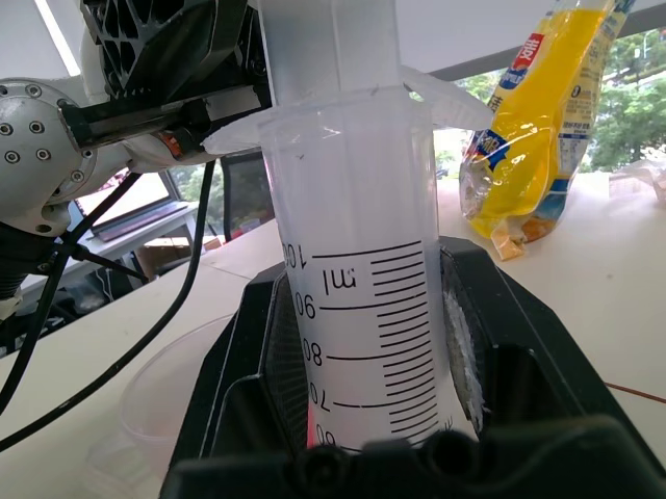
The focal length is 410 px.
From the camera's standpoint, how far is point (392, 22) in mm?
72

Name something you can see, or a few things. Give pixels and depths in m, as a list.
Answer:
- graduated barrel (360, 311): 0.075 m

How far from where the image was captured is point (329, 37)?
0.07 m

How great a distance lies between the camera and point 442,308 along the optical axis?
79 mm

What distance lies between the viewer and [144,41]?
8.7cm

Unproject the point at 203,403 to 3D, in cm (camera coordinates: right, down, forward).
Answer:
(-1.9, 2.3, 6.1)

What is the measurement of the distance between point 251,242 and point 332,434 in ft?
2.02

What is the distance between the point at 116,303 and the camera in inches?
21.87

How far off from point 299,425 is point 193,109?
0.08 meters

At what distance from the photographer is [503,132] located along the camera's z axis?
373 mm

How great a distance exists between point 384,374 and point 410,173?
3.8cm

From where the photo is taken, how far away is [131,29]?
0.310 feet

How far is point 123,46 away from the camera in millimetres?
101

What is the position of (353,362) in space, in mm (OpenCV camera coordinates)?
(5, 21, 77)

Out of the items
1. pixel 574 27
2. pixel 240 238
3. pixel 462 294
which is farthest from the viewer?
pixel 240 238

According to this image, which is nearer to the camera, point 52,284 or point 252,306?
point 252,306

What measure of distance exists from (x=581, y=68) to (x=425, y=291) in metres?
0.34

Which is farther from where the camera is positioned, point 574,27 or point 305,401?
point 574,27
